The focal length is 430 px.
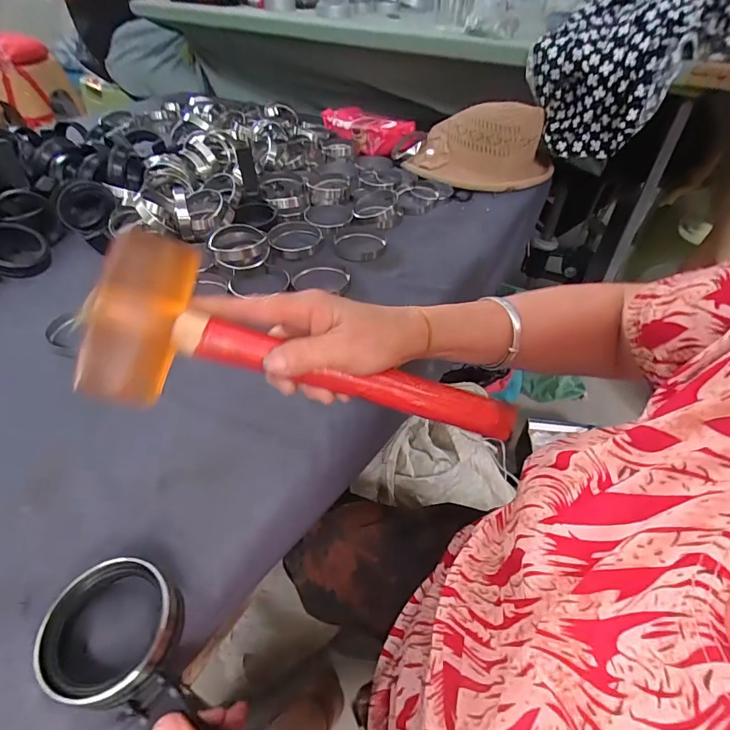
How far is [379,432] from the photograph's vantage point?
46.3 cm

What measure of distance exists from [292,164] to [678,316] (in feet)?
2.112

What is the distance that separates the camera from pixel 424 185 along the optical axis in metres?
0.697

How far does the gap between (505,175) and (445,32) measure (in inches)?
10.16

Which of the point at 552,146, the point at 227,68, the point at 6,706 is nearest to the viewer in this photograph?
the point at 6,706

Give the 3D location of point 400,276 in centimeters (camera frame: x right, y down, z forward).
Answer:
(4.5, -11.1, 53.8)

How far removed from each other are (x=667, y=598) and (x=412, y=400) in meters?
0.192

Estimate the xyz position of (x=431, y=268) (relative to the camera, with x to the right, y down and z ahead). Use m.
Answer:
(0.086, -0.123, 0.548)

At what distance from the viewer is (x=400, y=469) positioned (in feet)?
1.980

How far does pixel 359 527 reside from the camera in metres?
0.416

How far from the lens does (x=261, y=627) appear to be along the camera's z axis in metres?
0.610

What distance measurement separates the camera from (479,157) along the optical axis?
713 millimetres

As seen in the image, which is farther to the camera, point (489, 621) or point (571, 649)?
point (489, 621)

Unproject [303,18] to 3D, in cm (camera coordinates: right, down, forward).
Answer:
(-12.5, -70.5, 87.0)

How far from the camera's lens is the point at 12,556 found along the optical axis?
0.293 meters

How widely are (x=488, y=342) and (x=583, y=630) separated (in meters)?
0.196

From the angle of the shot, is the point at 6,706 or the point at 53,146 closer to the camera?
the point at 6,706

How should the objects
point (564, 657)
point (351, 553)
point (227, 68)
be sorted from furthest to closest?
point (227, 68) → point (351, 553) → point (564, 657)

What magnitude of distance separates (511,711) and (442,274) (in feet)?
1.480

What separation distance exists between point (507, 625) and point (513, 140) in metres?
0.689

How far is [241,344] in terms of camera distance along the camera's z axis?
295 millimetres

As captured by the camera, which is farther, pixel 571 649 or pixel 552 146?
pixel 552 146

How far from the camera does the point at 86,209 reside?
653mm
